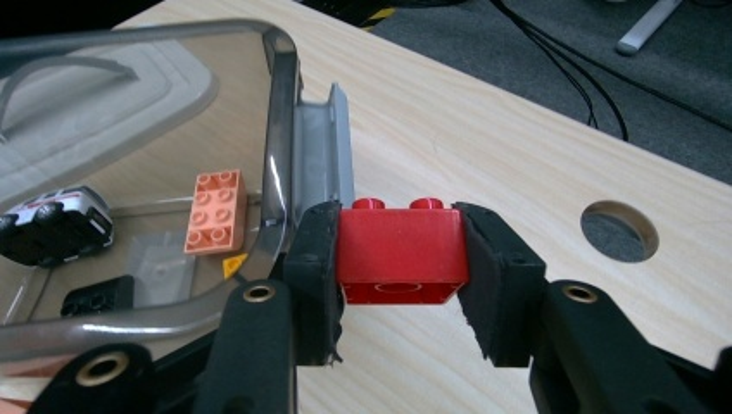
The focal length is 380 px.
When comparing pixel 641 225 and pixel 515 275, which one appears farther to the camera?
pixel 641 225

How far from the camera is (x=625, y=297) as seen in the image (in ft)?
0.771

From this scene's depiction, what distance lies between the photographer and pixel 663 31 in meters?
1.387

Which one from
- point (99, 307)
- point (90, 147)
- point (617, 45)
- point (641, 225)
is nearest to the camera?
point (99, 307)

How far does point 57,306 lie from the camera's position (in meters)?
0.250

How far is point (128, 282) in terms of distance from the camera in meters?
0.246

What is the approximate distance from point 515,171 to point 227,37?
0.729 feet

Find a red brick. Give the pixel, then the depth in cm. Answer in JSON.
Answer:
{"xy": [401, 254], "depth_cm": 8.9}

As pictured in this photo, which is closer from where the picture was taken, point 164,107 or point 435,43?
point 164,107

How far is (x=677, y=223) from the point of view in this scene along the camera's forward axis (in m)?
0.262

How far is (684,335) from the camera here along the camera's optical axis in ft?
0.726

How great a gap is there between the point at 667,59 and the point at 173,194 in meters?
1.653

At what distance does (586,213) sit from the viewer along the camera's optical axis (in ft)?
0.901

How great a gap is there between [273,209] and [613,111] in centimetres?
136.9

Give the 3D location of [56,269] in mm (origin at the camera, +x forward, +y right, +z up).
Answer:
(266, -221, -45)

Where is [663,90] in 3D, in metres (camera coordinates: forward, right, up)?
(1.223, 0.981, 0.382)

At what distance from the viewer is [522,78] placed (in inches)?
50.81

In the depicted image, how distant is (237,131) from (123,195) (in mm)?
105
